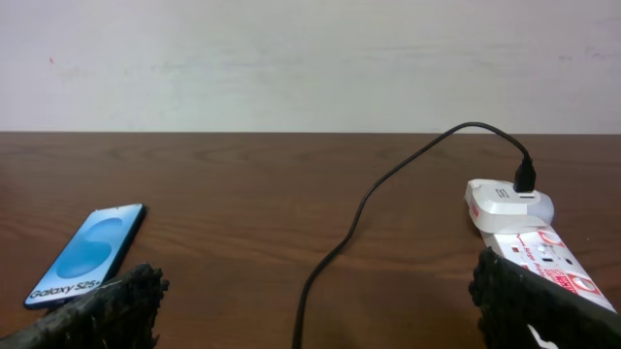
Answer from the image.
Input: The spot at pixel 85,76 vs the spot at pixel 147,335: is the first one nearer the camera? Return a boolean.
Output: False
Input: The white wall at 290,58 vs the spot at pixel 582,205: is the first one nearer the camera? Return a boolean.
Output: False
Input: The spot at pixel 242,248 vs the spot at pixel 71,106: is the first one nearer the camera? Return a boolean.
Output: True
